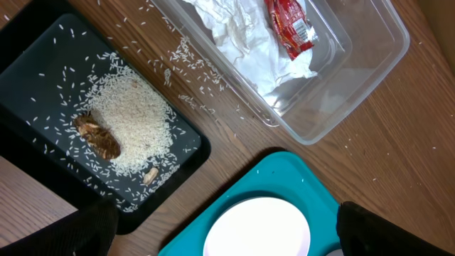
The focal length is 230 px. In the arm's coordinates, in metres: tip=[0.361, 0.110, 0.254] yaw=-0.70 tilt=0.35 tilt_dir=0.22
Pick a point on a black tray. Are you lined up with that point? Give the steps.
Black tray: at (35, 57)
Spot straight below the gripper: (191, 122)
Offset right in the image ≈ -0.188 m
Offset up in the image ≈ 0.086 m
Image right, in the arm's axes = (cos(yaw), sin(yaw)) = (cos(-0.70), sin(-0.70)) = (0.765, -0.644)
Image up, in the arm's axes = (-sin(yaw), cos(yaw)) = (0.644, 0.765)
Move = offset right · image right + offset up · image up = -0.188 · (0.765, -0.644) + 0.086 · (0.644, 0.765) = (-0.088, 0.187) m
Target = tip + move = (0.361, 0.110) + (-0.088, 0.187) = (0.273, 0.297) m
Length of the move = √((-0.088)² + 0.187²) = 0.207 m
Lined up (within 0.02 m)? 0.207 ≥ 0.02, so no
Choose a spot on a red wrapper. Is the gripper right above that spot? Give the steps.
Red wrapper: at (293, 28)
Spot straight below the gripper: (191, 122)
Offset right in the image ≈ 0.139 m
Offset up in the image ≈ 0.131 m
Image right, in the arm's axes = (cos(yaw), sin(yaw)) = (cos(-0.70), sin(-0.70)) = (0.765, -0.644)
Image up, in the arm's axes = (-sin(yaw), cos(yaw)) = (0.644, 0.765)
Move = offset right · image right + offset up · image up = 0.139 · (0.765, -0.644) + 0.131 · (0.644, 0.765) = (0.191, 0.011) m
Target = tip + move = (0.361, 0.110) + (0.191, 0.011) = (0.552, 0.121) m
Length of the move = √(0.191² + 0.011²) = 0.191 m
Lined up (within 0.02 m)? 0.191 ≥ 0.02, so no
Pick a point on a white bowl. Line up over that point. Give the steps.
White bowl: at (261, 228)
Spot straight below the gripper: (191, 122)
Offset right in the image ≈ 0.113 m
Offset up in the image ≈ -0.186 m
Image right, in the arm's axes = (cos(yaw), sin(yaw)) = (cos(-0.70), sin(-0.70)) = (0.765, -0.644)
Image up, in the arm's axes = (-sin(yaw), cos(yaw)) = (0.644, 0.765)
Move = offset right · image right + offset up · image up = 0.113 · (0.765, -0.644) + (-0.186) · (0.644, 0.765) = (-0.033, -0.215) m
Target = tip + move = (0.361, 0.110) + (-0.033, -0.215) = (0.328, -0.105) m
Length of the move = √((-0.033)² + (-0.215)²) = 0.218 m
Lined up to begin with (within 0.02 m)? 0.218 ≥ 0.02, so no
